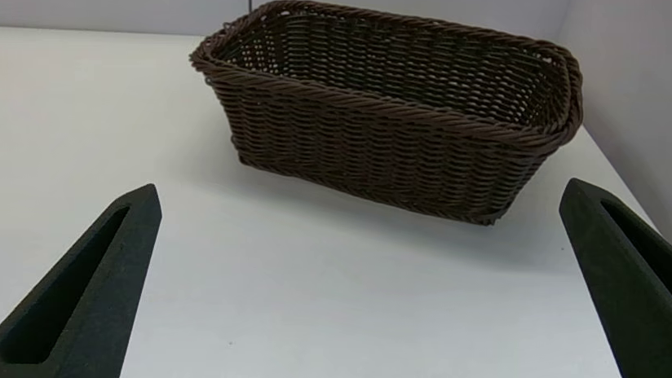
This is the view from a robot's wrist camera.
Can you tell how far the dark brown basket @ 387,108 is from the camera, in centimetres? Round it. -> 36
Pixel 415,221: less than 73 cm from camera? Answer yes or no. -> yes
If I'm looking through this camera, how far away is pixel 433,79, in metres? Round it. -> 0.52
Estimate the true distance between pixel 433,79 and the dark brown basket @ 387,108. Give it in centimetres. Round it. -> 18
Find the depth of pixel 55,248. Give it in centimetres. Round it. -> 37
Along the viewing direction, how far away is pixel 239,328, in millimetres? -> 318
